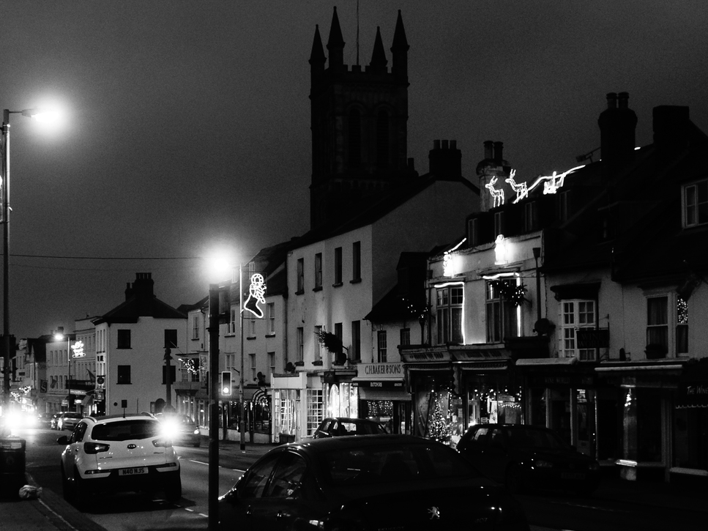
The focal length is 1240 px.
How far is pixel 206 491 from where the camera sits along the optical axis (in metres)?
27.9

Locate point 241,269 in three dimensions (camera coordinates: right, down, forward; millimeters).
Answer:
(-5766, 185, 63350)

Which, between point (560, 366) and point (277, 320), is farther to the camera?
point (277, 320)

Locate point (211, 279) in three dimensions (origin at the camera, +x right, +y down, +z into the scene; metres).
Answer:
(-1.17, 0.11, 10.10)

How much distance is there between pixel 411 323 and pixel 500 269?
9497 mm

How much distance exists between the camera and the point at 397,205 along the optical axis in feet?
180

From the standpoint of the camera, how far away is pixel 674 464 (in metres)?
31.9

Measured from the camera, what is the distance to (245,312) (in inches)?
2534

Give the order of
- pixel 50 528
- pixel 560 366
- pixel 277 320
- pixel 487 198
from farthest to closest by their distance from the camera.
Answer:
pixel 277 320 → pixel 487 198 → pixel 560 366 → pixel 50 528

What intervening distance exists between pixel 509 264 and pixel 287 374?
23.7m

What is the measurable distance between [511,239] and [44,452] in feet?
74.3

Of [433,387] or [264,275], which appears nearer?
[433,387]

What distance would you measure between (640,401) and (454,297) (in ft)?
38.7

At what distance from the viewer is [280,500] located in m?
11.2

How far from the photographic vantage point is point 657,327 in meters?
32.6

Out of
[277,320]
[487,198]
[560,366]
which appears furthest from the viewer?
[277,320]

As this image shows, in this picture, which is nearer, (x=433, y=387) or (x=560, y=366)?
(x=560, y=366)

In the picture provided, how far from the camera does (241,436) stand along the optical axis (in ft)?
198

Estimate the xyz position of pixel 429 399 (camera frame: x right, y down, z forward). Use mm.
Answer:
(2803, 4996, 46310)

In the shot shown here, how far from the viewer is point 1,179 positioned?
26417 millimetres

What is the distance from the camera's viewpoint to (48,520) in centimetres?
1931

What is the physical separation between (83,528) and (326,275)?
4127cm

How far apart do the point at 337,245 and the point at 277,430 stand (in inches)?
436
